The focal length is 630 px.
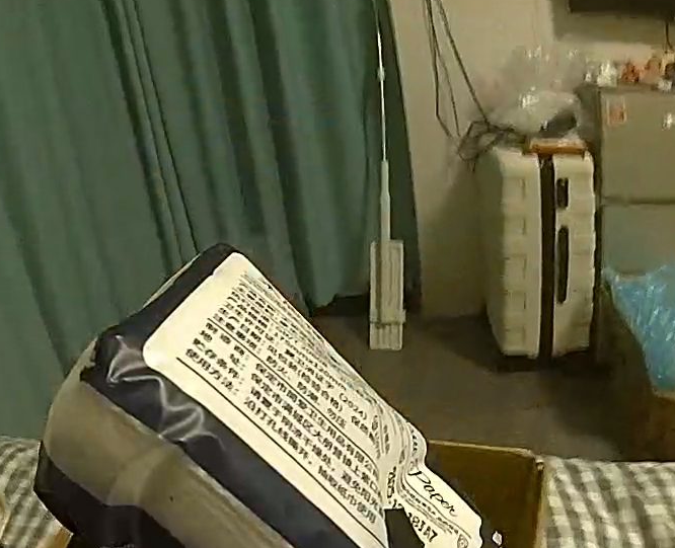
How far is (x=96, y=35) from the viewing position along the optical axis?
179.8 centimetres

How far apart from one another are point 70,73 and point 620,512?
1770mm

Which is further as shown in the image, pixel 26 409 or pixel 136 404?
pixel 26 409

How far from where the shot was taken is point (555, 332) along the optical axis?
1661mm

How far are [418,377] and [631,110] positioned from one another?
3.158 feet

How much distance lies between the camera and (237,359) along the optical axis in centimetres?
10.9

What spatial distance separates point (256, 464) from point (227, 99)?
2036mm

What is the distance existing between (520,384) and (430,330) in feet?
1.415

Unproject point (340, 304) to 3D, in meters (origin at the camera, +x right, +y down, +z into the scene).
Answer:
(0.009, 0.108, 2.233)

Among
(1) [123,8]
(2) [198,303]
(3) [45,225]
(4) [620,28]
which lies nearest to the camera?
(2) [198,303]

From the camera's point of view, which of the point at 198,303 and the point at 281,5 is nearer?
the point at 198,303

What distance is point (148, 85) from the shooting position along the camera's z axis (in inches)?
76.84

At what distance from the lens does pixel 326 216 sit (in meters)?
2.116

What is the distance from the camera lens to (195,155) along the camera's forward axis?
207.1 centimetres

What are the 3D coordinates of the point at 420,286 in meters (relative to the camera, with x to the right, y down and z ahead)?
(0.278, 0.038, 2.098)

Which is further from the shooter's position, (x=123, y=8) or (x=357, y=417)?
(x=123, y=8)

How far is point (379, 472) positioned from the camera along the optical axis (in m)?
0.118

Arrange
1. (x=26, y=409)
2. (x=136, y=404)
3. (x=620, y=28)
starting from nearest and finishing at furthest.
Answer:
(x=136, y=404)
(x=26, y=409)
(x=620, y=28)

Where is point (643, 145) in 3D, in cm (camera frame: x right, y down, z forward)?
(79.2, -34.8, 145.8)

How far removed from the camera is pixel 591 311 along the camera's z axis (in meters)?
1.610

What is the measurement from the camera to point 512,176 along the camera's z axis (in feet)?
4.948

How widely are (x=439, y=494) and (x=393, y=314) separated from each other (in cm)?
185.4

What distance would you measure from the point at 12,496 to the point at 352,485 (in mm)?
439
